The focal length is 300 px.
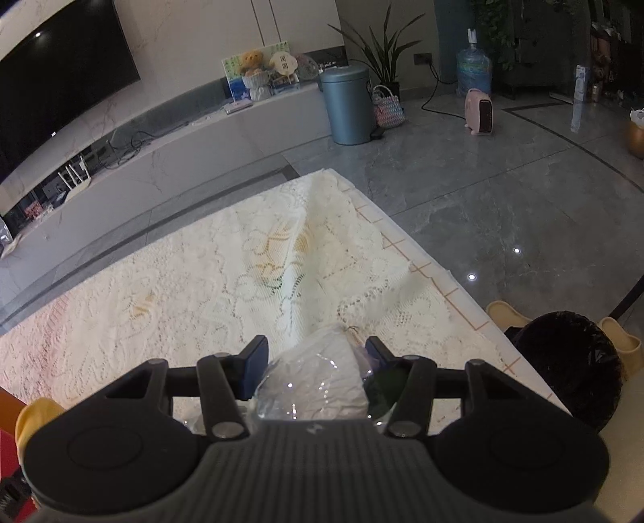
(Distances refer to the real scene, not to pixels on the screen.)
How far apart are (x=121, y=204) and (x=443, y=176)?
1.570 m

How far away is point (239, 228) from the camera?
16.01 inches

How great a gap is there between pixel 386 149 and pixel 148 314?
4.303ft

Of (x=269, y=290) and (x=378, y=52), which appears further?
(x=378, y=52)

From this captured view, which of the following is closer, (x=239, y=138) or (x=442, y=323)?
(x=442, y=323)

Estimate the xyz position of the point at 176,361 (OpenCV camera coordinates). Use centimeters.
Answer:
(-14.7, 9.4, 27.9)

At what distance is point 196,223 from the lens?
17.82 inches

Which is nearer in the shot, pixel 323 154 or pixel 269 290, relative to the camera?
pixel 269 290

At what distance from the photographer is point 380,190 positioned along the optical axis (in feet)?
3.658

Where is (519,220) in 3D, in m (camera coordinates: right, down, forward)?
(0.694, -0.174, 0.867)

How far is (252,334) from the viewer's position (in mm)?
286

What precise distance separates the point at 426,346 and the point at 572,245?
36.40 inches

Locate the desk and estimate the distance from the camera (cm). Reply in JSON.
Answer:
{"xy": [169, 282], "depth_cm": 36.4}

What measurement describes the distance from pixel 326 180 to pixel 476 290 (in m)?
0.538

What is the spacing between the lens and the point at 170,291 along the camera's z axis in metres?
0.353

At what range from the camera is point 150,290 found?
36.3 cm

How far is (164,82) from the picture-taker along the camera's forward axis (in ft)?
4.021

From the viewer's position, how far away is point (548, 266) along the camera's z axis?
0.719 m
